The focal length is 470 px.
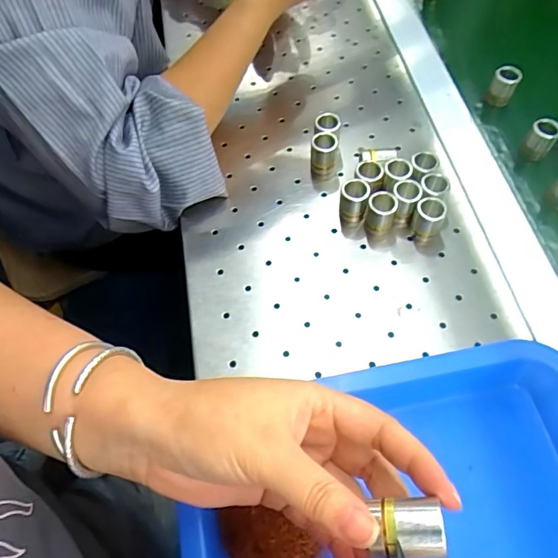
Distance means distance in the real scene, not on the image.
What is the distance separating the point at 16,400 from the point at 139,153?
199 mm

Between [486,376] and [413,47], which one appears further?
[413,47]

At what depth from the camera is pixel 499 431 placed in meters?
0.315

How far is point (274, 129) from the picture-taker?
1.489 feet

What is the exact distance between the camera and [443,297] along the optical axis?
0.360 meters

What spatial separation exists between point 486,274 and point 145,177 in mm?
276

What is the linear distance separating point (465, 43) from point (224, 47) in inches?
31.49

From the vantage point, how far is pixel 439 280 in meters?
0.367

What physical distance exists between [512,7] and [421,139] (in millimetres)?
666

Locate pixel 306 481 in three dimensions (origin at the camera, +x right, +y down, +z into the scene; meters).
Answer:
(0.011, 0.082, 0.190)

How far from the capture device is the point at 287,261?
1.249 feet

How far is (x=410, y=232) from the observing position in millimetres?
388

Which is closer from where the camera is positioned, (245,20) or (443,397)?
(443,397)

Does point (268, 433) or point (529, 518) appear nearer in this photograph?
point (268, 433)

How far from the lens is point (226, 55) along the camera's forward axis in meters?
0.375

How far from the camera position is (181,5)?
0.588m

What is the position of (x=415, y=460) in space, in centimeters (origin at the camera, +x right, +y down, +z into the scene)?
(5.8, 7.8, 20.1)

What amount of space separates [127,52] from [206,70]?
0.061 metres

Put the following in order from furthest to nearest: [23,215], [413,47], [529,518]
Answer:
1. [413,47]
2. [23,215]
3. [529,518]

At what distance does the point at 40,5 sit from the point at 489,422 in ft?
1.354

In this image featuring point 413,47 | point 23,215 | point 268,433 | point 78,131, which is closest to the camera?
point 268,433

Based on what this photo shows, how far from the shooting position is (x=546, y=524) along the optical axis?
0.298 metres

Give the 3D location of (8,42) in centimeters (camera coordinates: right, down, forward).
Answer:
(-17.9, -15.6, 31.1)
